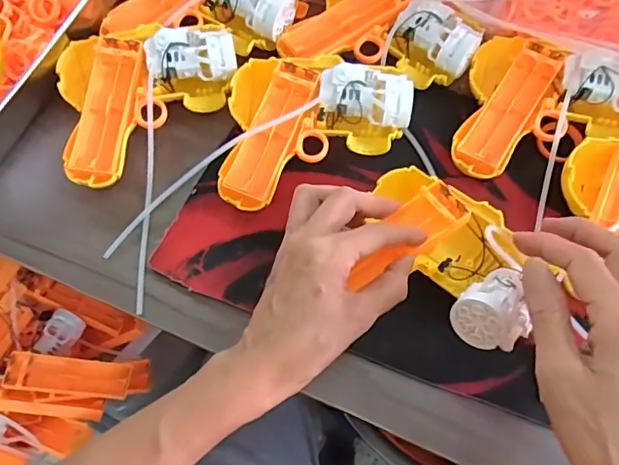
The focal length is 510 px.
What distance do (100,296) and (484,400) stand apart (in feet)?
0.877

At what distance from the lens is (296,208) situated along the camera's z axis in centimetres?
32.1

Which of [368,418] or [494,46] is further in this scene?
[494,46]

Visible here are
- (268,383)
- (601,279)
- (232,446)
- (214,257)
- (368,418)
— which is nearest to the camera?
(601,279)

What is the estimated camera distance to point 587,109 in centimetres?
38.8

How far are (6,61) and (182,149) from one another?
0.148 metres

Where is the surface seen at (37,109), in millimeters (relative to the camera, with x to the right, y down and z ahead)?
(-217, -99, 404)

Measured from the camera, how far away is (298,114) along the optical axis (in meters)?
0.375

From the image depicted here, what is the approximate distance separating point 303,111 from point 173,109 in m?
0.102

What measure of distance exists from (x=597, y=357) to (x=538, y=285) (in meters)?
0.044

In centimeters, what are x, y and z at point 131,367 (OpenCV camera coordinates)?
(-17.9, 13.6, 51.0)

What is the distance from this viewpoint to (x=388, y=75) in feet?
1.240

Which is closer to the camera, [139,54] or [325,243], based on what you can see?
[325,243]

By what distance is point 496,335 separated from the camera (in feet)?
0.974

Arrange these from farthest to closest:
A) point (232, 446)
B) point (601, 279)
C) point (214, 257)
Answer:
1. point (232, 446)
2. point (214, 257)
3. point (601, 279)

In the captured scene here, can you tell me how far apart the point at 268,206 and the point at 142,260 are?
9.8 cm

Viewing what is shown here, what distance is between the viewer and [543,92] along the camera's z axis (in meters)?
0.384

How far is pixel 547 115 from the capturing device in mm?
379

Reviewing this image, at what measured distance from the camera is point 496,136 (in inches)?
14.91

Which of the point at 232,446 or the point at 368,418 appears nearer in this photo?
the point at 368,418

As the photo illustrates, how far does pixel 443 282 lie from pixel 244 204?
0.486ft

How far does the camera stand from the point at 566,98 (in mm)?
375

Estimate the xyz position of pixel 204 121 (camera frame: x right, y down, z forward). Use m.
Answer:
(-0.085, -0.090, 0.409)
